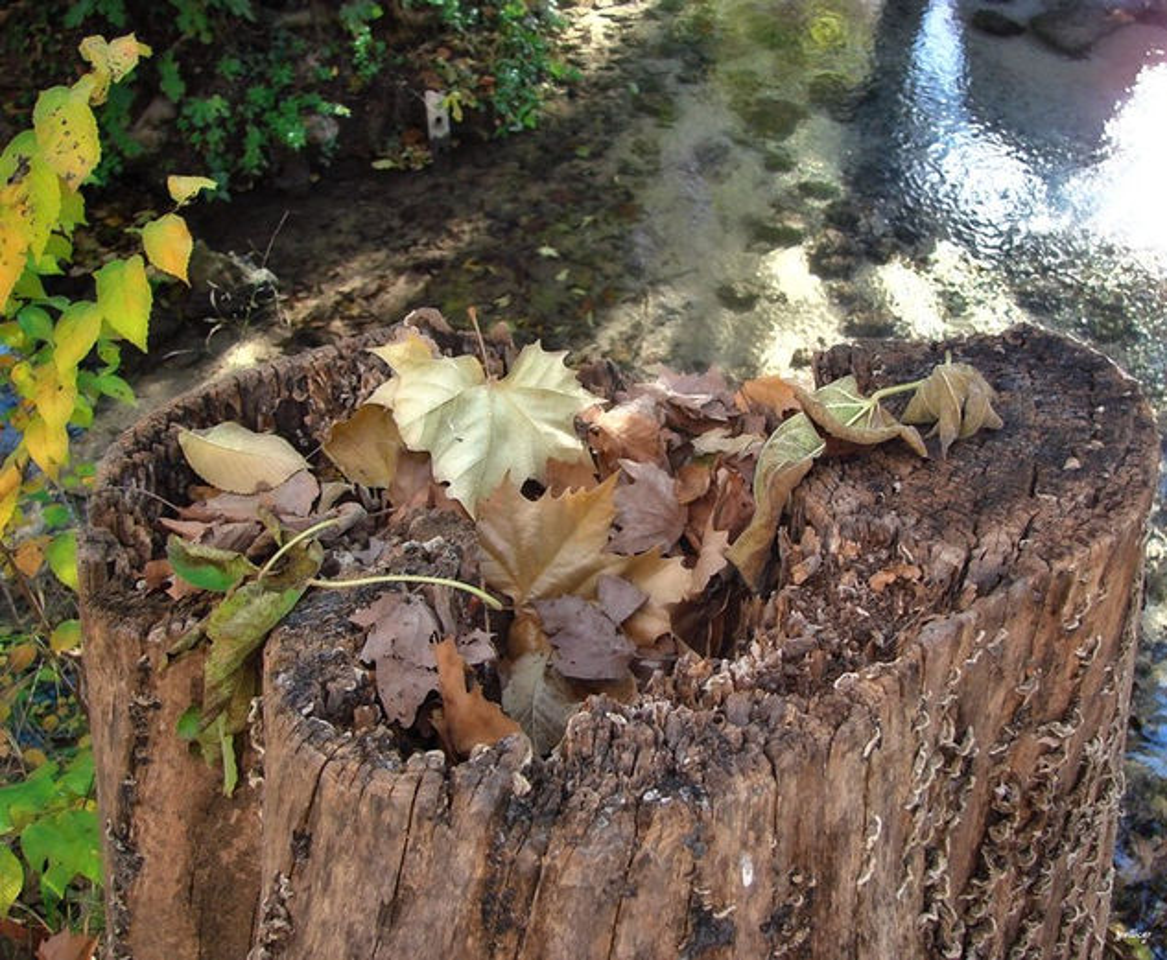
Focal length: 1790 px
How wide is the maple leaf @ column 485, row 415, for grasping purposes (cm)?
11.9 centimeters

